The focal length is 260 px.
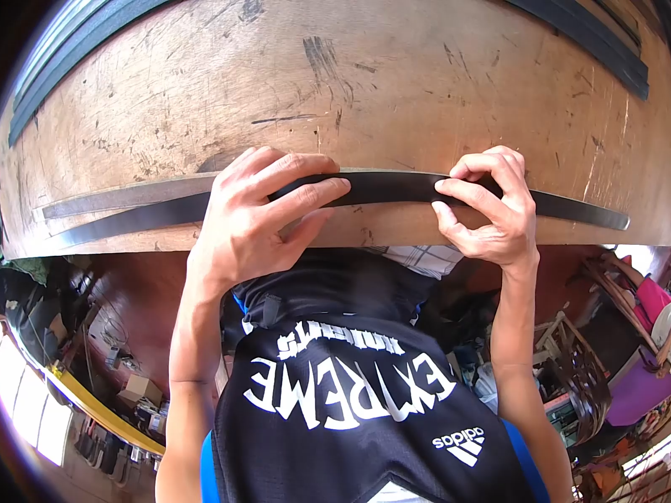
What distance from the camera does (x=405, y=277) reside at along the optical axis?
1.405 feet

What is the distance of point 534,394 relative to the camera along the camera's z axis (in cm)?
23.4

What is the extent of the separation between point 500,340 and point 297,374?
0.953 feet

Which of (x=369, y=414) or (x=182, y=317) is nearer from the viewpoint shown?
(x=369, y=414)

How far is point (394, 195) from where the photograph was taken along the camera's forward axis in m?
0.241

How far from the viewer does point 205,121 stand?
19.9 cm

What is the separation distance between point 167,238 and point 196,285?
104 mm

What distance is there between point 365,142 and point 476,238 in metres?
0.138

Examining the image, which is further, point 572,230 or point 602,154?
point 572,230

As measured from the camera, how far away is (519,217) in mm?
173

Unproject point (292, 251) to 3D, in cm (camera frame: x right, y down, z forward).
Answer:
(-3.6, 0.0, 21.0)

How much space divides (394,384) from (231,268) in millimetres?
215

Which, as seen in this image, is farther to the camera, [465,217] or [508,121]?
[465,217]

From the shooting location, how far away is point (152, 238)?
27.0 cm

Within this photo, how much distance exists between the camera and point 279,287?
420 millimetres

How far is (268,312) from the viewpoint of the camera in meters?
0.363

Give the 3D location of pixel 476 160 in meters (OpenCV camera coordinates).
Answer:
(0.120, -0.081, 0.190)

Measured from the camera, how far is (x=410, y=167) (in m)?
0.225

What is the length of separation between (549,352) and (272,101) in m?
2.562

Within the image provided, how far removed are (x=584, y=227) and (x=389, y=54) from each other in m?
0.365

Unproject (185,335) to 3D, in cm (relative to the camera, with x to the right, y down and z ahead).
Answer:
(-17.6, 9.4, 25.0)
